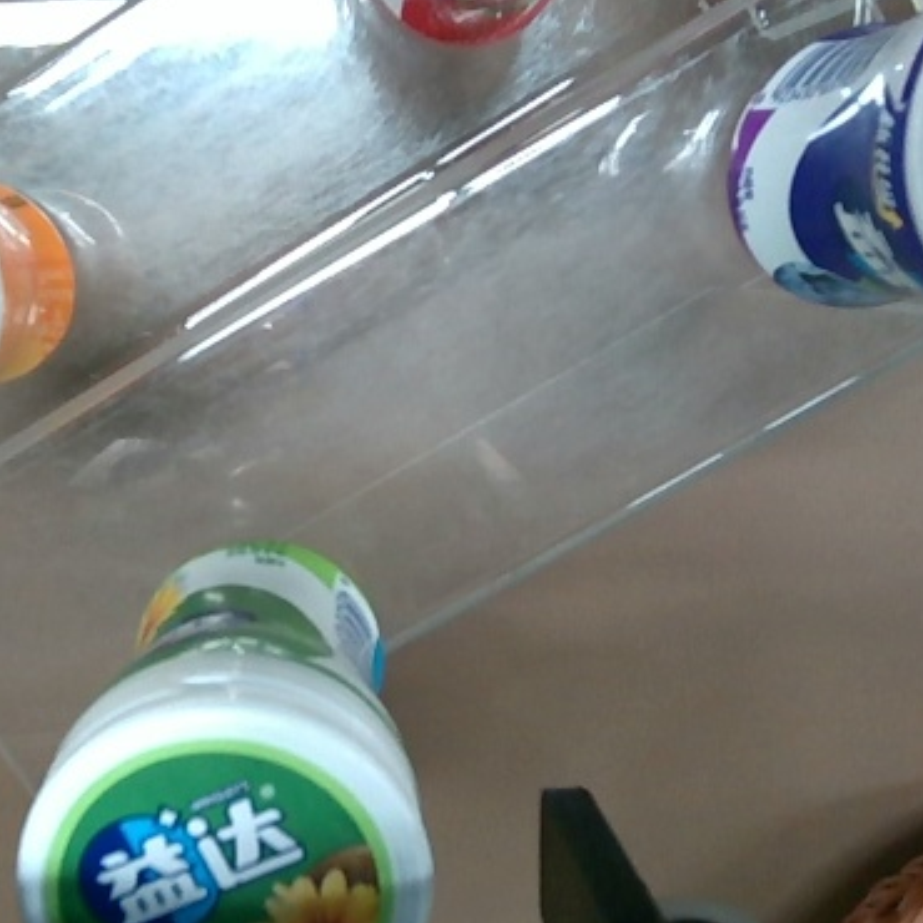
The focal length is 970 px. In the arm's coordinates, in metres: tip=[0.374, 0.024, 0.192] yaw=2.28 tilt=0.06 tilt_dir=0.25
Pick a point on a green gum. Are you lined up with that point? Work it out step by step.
Green gum: pixel (230, 856)
Going straight down, the gripper lands at: (267, 800)
Error right in the image ~ -0.001 m
Error up in the image ~ 0.009 m, after correcting for the viewing angle (in raw pixels, the point is below the landing spot)
Image right, in the arm's axes = (cos(yaw), sin(yaw)) = (cos(2.28), sin(2.28)) = (-0.651, 0.759)
Image up, in the arm's axes = (-sin(yaw), cos(yaw)) = (-0.759, -0.651)
Move = error right * image right + error up * image up = -0.001 * (-0.651, 0.759) + 0.009 * (-0.759, -0.651) = (-0.006, -0.007) m
Goal = tip + move = (0.374, 0.024) + (-0.006, -0.007) = (0.368, 0.017) m
Length of the move = sqrt((-0.006)**2 + (-0.007)**2) = 0.009 m
Lined up (within 0.02 m)? 0.009 < 0.02, so yes
